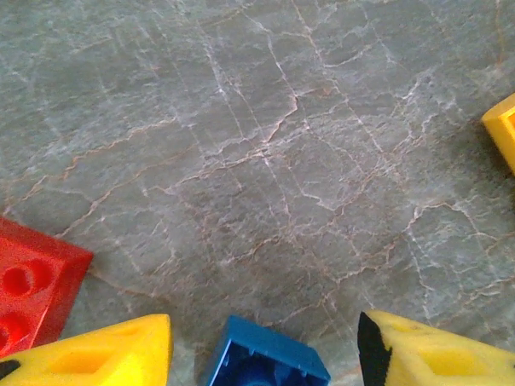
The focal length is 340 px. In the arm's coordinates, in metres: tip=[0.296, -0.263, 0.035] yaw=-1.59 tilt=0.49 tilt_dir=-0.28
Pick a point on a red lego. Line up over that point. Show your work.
Red lego: pixel (37, 270)
Going straight down, the gripper lands at: (257, 315)
Gap right in the image ≈ -0.060 m
Gap up in the image ≈ 0.018 m
Image right, in the arm's axes = (cos(yaw), sin(yaw)) = (cos(-1.59), sin(-1.59)) = (-0.019, -1.000)
Image up, in the arm's axes = (-sin(yaw), cos(yaw)) = (1.000, -0.019)
Move = gap right × image right + gap up × image up = -0.060 × (-0.019, -1.000) + 0.018 × (1.000, -0.019) = (0.019, 0.060) m
New position = tip + move = (0.296, -0.263) + (0.019, 0.060) = (0.315, -0.203) m
Distance to move = √(0.019² + 0.060²) = 0.063 m
Lined up before the move (within 0.02 m)? 0.063 ≥ 0.02, so no
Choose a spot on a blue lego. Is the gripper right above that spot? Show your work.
Blue lego: pixel (259, 370)
Going straight down, the gripper lands at: (257, 315)
Gap right in the image ≈ -0.001 m
Gap up in the image ≈ -0.013 m
Image right, in the arm's axes = (cos(yaw), sin(yaw)) = (cos(-1.59), sin(-1.59)) = (-0.019, -1.000)
Image up, in the arm's axes = (-sin(yaw), cos(yaw)) = (1.000, -0.019)
Move = gap right × image right + gap up × image up = -0.001 × (-0.019, -1.000) + (-0.013) × (1.000, -0.019) = (-0.013, 0.001) m
New position = tip + move = (0.296, -0.263) + (-0.013, 0.001) = (0.283, -0.262) m
Distance to move = √((-0.013)² + 0.001²) = 0.013 m
Lined up (within 0.02 m)? 0.013 < 0.02, so yes
